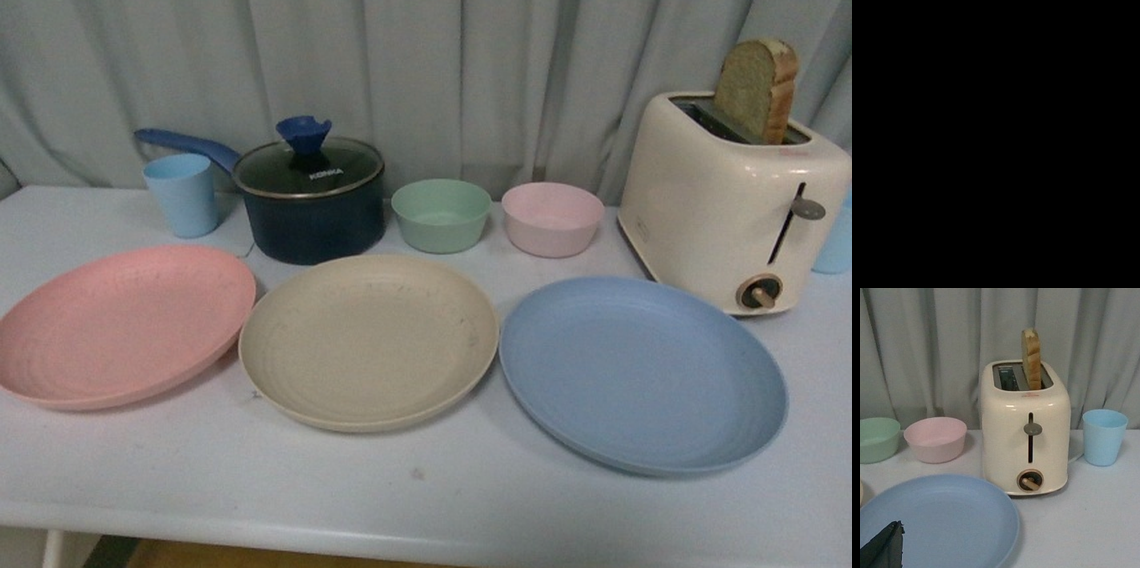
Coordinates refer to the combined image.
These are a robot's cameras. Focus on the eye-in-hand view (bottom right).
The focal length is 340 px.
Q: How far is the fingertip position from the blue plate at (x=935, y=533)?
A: approx 378 millimetres
